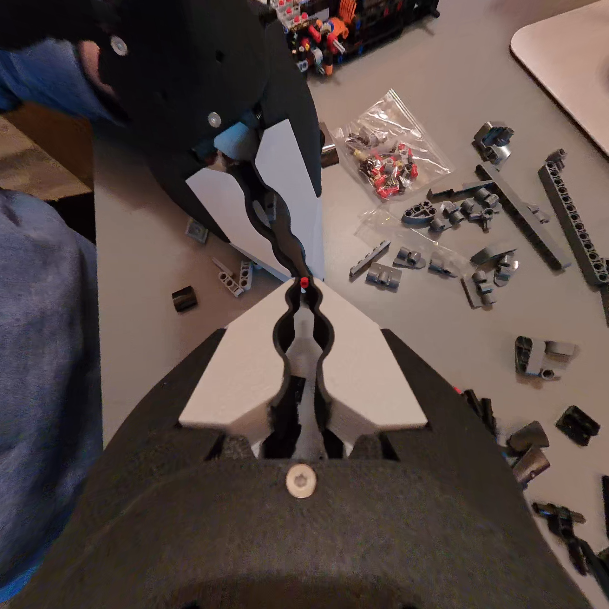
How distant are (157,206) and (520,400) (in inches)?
12.64

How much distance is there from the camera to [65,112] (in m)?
0.217

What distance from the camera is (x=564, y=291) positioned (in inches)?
7.11

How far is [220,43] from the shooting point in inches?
4.23

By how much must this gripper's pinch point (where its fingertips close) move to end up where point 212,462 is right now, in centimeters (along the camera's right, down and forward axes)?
(-1.9, 4.7, -10.1)

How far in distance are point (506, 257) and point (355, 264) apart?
107 millimetres

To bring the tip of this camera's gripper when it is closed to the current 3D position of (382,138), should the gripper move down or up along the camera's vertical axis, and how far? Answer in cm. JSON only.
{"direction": "up", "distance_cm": 13.2}

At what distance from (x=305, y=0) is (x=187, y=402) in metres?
0.372

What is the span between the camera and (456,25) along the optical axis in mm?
268

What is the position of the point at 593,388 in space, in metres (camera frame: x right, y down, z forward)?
(0.184, 0.053, 0.162)

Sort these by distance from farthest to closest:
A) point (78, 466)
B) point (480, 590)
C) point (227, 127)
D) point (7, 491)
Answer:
1. point (78, 466)
2. point (7, 491)
3. point (227, 127)
4. point (480, 590)

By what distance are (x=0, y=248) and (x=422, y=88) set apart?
0.375m

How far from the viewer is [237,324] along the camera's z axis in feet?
0.315

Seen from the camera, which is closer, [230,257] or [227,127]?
[227,127]

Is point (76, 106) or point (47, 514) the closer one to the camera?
point (47, 514)

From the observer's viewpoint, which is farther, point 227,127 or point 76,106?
point 76,106

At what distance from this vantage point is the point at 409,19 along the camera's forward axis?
0.882 feet

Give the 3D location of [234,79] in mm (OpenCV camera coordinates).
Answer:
(-31, -101, 114)

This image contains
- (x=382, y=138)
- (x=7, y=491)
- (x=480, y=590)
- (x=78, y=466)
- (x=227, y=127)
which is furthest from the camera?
(x=382, y=138)

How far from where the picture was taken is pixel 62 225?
25.1cm

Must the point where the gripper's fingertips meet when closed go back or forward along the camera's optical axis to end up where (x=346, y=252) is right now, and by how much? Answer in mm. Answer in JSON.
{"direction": "forward", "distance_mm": 53}

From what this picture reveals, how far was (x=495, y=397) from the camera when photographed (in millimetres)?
166

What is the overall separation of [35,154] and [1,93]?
5.290 feet

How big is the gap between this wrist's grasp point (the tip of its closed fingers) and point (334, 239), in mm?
73

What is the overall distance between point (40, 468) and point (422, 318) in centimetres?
27.1

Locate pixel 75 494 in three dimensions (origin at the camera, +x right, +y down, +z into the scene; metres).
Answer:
(-0.168, 0.139, 0.187)

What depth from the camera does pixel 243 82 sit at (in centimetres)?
11.5
